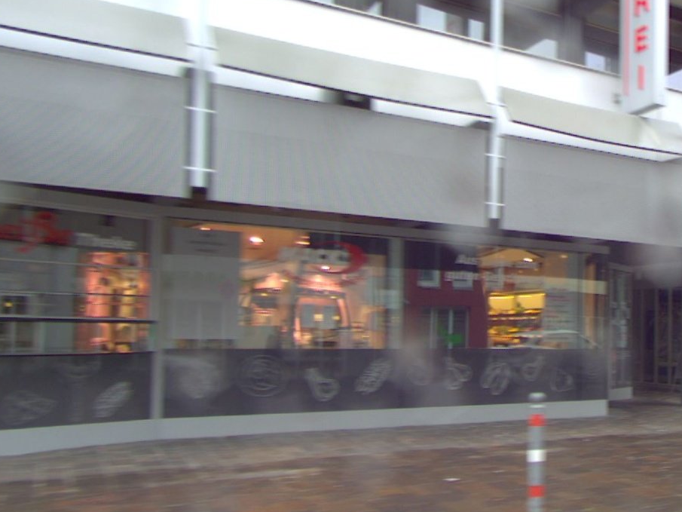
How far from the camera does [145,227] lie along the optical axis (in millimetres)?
9099

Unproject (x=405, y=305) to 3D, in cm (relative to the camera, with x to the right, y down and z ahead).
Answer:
(90, 66, 1032)

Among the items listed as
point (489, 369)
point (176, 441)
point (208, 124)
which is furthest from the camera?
point (489, 369)

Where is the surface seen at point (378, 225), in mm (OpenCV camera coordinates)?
(527, -383, 10047)

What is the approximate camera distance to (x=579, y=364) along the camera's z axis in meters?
11.0

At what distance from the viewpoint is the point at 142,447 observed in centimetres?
842

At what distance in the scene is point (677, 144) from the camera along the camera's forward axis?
873 cm

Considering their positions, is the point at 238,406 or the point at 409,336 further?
the point at 409,336

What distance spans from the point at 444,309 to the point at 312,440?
122 inches

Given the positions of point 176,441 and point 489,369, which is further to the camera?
point 489,369

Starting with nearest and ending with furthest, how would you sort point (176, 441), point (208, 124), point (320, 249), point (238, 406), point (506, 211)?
point (208, 124) → point (506, 211) → point (176, 441) → point (238, 406) → point (320, 249)

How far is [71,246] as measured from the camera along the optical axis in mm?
10437

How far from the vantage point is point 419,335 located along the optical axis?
1033 centimetres

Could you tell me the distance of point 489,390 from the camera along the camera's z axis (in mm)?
10438

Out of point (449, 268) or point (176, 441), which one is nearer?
point (176, 441)

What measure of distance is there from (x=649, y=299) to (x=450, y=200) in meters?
14.6

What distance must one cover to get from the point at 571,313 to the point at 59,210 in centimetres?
727

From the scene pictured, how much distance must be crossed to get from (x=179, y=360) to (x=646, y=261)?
38.7ft

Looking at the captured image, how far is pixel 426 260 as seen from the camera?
10.4 metres

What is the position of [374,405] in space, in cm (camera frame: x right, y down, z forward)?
(44, 190, 980)

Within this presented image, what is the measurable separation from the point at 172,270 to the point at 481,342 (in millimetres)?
4277

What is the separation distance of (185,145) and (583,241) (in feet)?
21.6

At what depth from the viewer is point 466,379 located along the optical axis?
1027 cm
